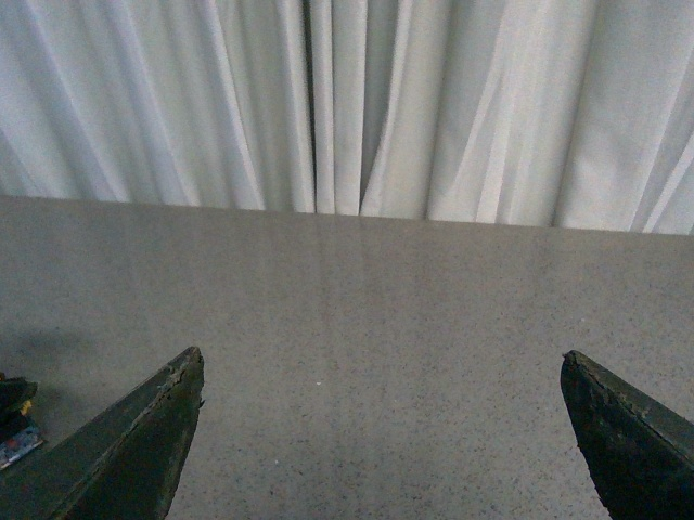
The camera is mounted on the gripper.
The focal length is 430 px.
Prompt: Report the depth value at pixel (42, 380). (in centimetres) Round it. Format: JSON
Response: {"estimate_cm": 40}

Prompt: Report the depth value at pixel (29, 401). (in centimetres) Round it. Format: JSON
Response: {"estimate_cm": 36}

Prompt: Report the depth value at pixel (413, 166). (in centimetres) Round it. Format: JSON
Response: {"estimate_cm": 63}

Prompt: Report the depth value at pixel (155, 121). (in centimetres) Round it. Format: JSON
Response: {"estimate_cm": 67}

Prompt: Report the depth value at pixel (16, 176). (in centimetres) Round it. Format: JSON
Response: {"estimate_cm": 78}

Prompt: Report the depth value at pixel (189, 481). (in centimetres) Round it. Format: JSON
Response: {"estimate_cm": 31}

